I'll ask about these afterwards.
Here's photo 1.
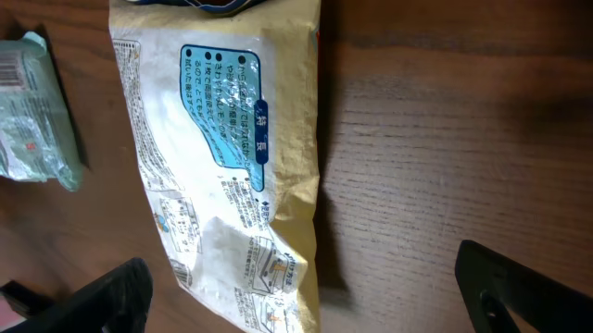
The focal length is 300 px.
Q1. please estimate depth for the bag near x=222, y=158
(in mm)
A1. The bag near x=222, y=158 sits about 134 mm away.

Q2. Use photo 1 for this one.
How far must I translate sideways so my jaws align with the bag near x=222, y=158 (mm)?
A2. 32 mm left, approximately.

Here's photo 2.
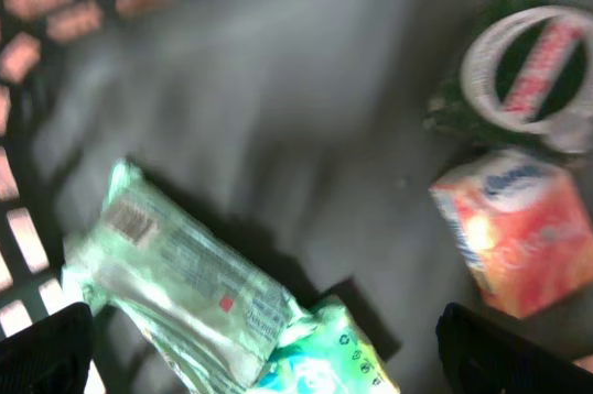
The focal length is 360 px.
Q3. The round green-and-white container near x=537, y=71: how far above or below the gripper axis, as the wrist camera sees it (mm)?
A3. Looks like 54 mm up.

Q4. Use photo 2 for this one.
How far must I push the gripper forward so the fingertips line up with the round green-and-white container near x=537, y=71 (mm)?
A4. 88 mm or so.

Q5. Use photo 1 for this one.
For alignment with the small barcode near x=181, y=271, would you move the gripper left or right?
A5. That's left.

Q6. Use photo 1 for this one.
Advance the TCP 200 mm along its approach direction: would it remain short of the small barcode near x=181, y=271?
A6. No.

